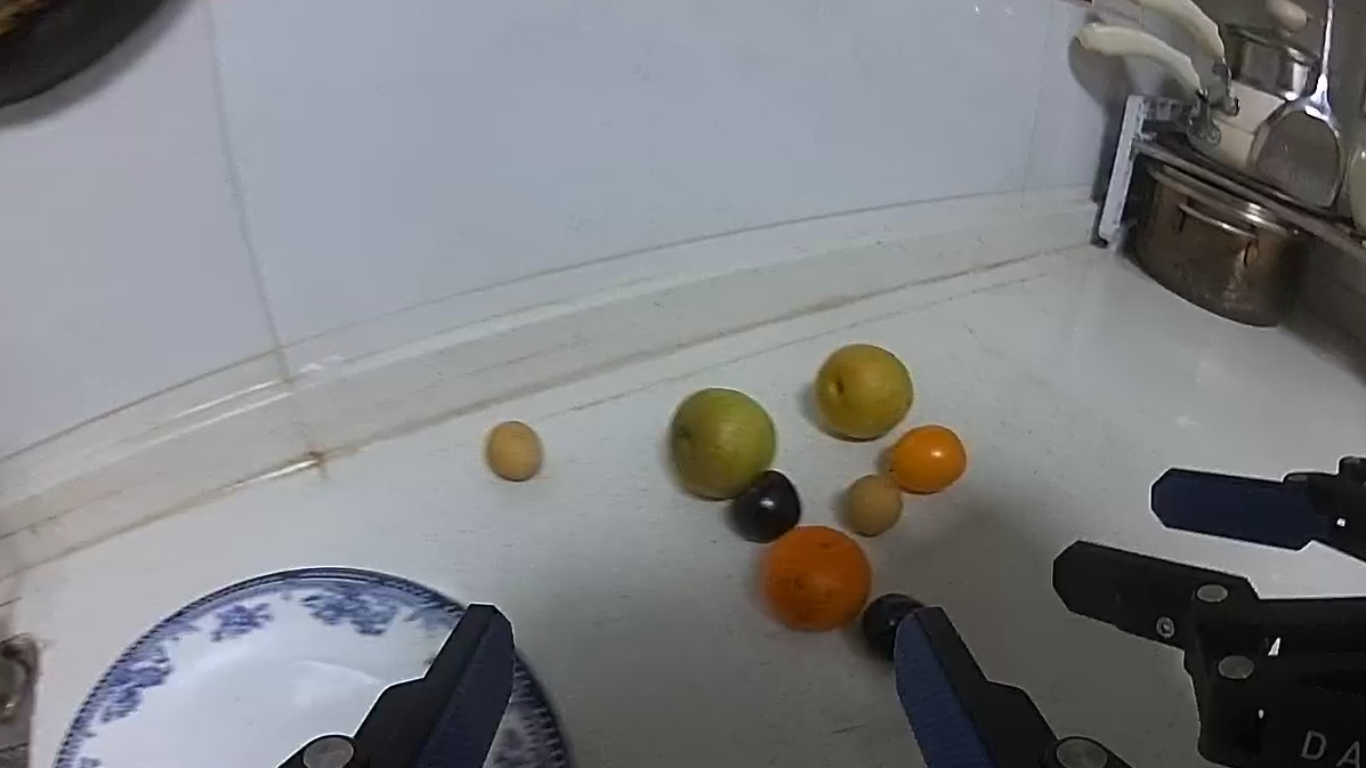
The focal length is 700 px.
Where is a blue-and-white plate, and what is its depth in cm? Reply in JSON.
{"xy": [271, 663], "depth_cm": 22.8}
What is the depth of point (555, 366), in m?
0.39
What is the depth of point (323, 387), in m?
0.32
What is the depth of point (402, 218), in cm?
31.3
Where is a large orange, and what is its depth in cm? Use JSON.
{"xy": [816, 576], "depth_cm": 24.5}
